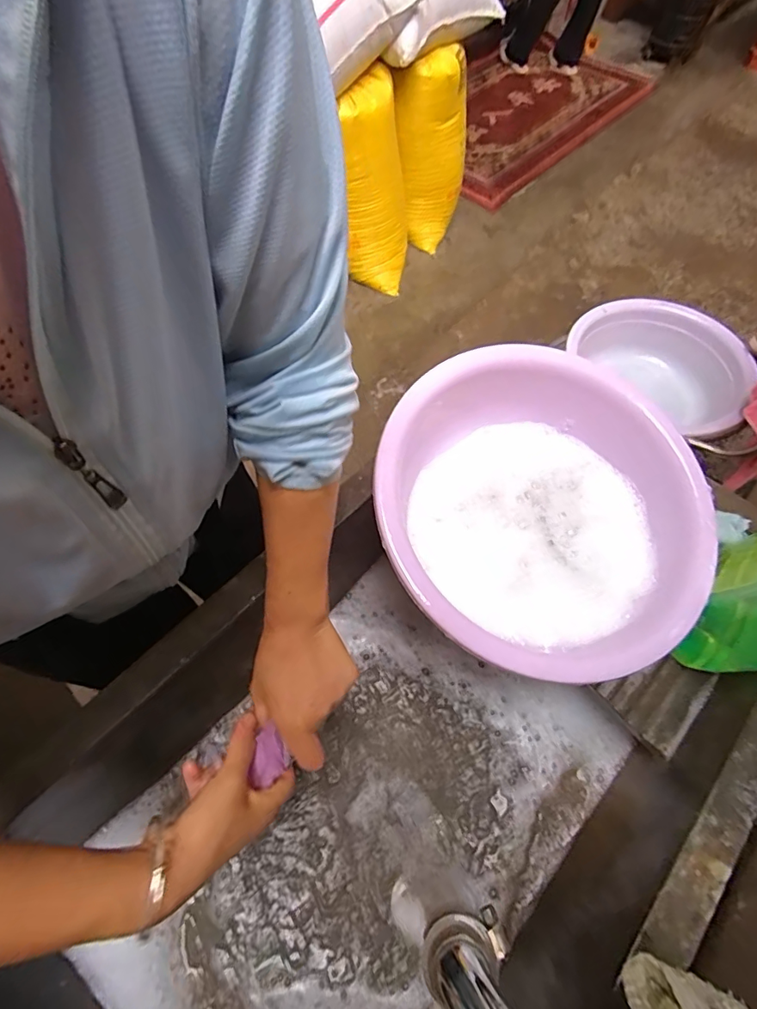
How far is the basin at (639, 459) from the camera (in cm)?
50.6
